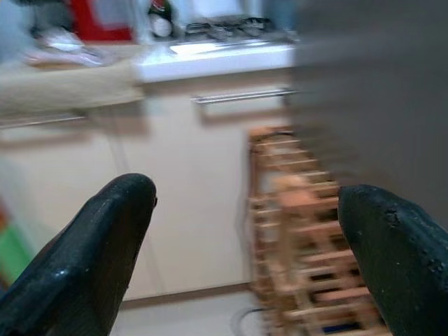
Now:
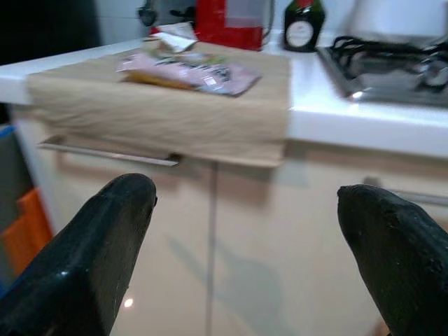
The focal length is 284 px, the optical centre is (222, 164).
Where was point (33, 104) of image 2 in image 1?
out of view
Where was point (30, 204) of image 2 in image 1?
out of view
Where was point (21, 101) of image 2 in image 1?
out of view
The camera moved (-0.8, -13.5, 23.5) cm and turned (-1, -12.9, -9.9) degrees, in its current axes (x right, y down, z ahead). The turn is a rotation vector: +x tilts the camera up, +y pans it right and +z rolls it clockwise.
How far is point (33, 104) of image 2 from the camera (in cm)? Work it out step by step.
Match in image 1: out of view, so can't triangulate
Depth by eye ≈ 38.0 cm
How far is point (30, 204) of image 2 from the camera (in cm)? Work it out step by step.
Match in image 1: out of view, so can't triangulate
Depth by eye ≈ 47.4 cm
